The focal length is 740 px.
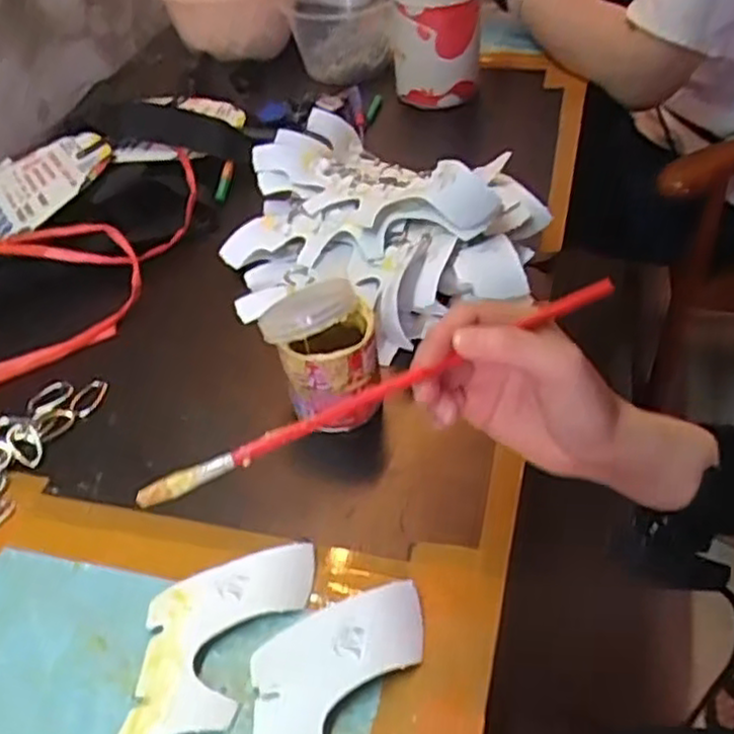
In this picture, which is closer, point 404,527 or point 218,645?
point 218,645

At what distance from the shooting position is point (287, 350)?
470 millimetres

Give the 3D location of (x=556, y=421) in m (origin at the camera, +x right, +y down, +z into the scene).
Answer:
(0.094, 0.027, 0.363)

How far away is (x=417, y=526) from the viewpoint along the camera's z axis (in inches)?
17.81

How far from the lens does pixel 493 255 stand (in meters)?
0.557

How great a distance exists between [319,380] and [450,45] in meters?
0.582

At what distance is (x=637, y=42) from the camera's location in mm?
794

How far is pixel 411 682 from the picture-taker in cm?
38.2

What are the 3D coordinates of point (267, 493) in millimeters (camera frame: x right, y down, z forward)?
(-64, 82, 479)

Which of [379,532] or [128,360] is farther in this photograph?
[128,360]

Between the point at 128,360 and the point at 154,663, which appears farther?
the point at 128,360

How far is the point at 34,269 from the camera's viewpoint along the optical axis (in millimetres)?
663

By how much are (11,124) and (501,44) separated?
590 mm

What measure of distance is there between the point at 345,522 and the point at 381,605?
7.7 cm

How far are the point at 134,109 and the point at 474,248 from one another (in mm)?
386

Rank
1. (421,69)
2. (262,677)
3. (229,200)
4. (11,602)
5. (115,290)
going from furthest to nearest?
(421,69)
(229,200)
(115,290)
(11,602)
(262,677)

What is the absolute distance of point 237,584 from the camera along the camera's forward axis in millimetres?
422

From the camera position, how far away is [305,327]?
46.5 cm

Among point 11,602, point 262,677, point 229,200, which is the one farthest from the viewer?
point 229,200

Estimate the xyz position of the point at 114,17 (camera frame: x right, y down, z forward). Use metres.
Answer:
(-0.365, -0.505, 1.097)

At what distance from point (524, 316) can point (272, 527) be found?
20.7 cm

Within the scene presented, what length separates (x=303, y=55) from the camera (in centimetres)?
101.5

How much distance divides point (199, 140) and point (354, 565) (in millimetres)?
499
